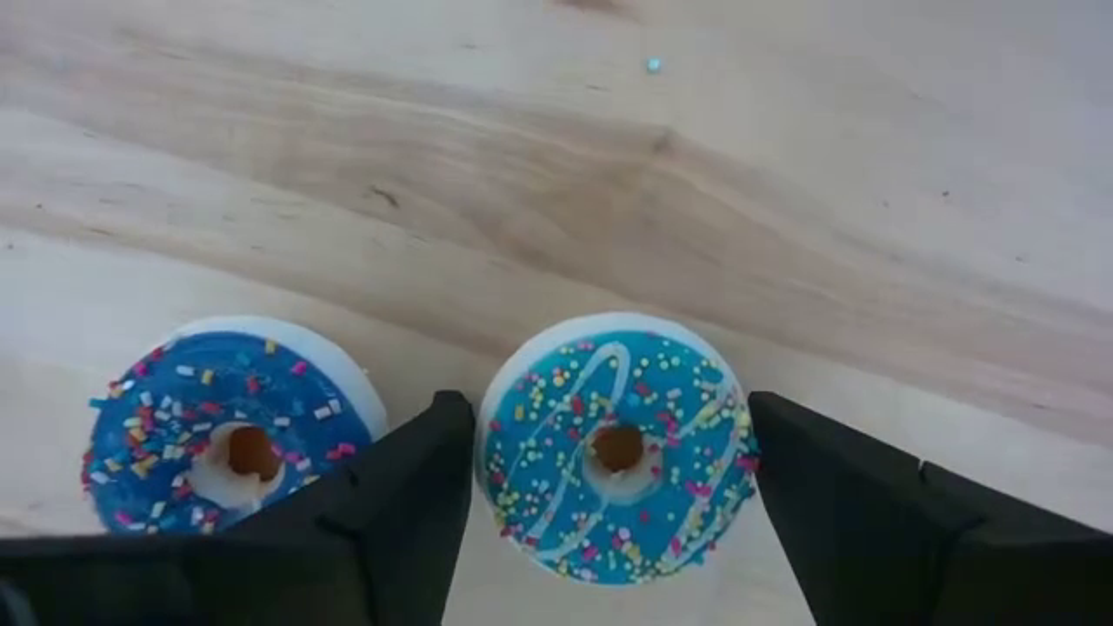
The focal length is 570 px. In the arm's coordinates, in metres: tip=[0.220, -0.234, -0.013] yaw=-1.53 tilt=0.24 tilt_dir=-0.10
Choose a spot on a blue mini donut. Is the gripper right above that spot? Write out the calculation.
Blue mini donut: at (616, 367)
Going straight down, the gripper lands at: (614, 413)
Offset right in the picture ≈ -0.003 m
Offset up in the picture ≈ 0.014 m
Picture right, in the arm's axes = (cos(yaw), sin(yaw)) = (cos(-1.53), sin(-1.53)) = (0.041, -0.999)
Picture up, in the arm's axes = (-sin(yaw), cos(yaw)) = (0.999, 0.041)
Move = offset right × picture right + offset up × picture up = -0.003 × (0.041, -0.999) + 0.014 × (0.999, 0.041) = (0.014, 0.004) m
Target = tip + move = (0.220, -0.234) + (0.014, 0.004) = (0.234, -0.230) m
Length of the move = √(0.014² + 0.004²) = 0.015 m
Lined up (within 0.02 m)? 0.015 < 0.02, so yes
